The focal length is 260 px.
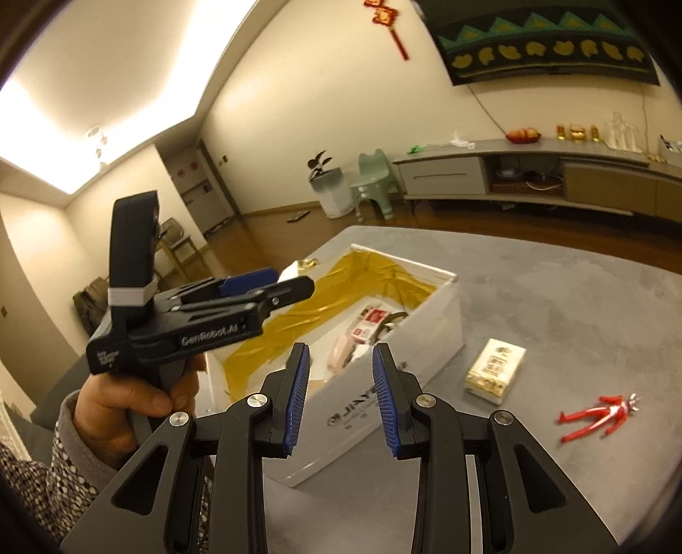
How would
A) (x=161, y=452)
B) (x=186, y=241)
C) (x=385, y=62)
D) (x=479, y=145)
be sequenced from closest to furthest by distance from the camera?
1. (x=161, y=452)
2. (x=479, y=145)
3. (x=385, y=62)
4. (x=186, y=241)

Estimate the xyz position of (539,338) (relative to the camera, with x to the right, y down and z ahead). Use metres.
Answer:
(0.277, 0.078, 0.277)

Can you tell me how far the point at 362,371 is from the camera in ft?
0.782

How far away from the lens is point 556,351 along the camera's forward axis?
24.7 cm

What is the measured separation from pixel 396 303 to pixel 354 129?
2162 millimetres

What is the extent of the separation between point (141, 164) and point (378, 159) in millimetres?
3989

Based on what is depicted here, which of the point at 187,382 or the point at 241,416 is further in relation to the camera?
the point at 187,382

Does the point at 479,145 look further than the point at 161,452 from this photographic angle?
Yes

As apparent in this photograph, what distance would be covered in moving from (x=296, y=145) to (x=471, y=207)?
211.2cm

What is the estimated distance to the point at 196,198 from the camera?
16.713 ft

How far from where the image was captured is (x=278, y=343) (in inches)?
17.35

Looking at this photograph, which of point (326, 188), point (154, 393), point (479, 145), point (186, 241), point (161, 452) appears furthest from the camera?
point (186, 241)

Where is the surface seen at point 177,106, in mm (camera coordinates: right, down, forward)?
(-2492, -2734, 2835)

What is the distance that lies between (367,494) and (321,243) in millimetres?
2073

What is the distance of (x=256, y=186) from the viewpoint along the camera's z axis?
161.59 inches

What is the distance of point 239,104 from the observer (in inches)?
116.46

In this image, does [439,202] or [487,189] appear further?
[439,202]

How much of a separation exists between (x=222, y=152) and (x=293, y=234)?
3.001 m

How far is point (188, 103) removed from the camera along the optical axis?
295.6 cm

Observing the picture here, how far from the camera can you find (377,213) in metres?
2.201

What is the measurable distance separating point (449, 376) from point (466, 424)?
0.271m

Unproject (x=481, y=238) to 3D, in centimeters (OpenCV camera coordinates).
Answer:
(32.0, -9.6, 52.0)

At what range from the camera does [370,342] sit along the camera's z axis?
1.330 feet
